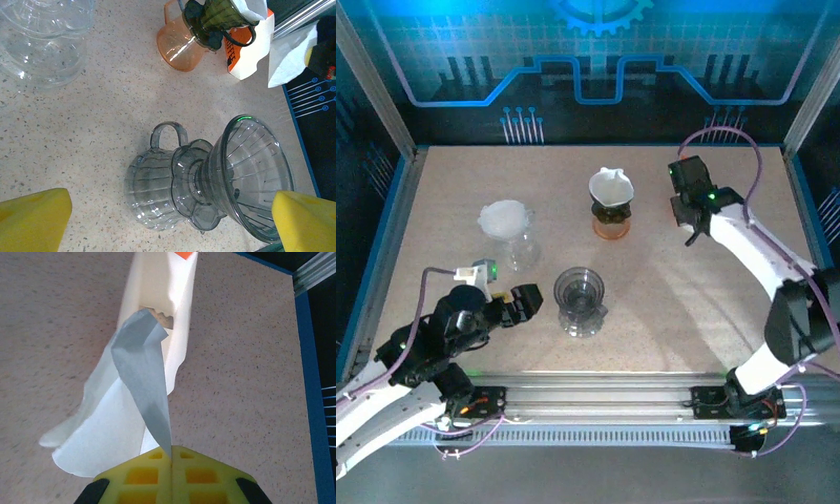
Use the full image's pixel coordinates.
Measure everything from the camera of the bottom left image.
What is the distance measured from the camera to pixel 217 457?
289 mm

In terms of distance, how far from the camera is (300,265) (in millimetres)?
446

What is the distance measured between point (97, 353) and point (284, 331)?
34.9 cm

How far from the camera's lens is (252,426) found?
0.322 m

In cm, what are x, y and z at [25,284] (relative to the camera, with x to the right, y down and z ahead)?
(-17.4, -11.7, 24.7)

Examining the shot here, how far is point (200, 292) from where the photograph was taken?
0.342 metres

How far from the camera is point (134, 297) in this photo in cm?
29.1

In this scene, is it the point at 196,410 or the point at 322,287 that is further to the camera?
the point at 322,287

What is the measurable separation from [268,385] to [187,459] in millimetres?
323

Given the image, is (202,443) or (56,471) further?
(202,443)

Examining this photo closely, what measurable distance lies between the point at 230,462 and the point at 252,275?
34.8 cm

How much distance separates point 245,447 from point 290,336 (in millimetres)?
241

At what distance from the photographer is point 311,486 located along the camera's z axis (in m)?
0.339

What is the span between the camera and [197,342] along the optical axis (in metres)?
0.319

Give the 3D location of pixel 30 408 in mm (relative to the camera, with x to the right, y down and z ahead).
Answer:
(-151, 31, 222)

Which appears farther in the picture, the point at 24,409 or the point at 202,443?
the point at 202,443

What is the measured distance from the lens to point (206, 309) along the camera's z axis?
0.339 m
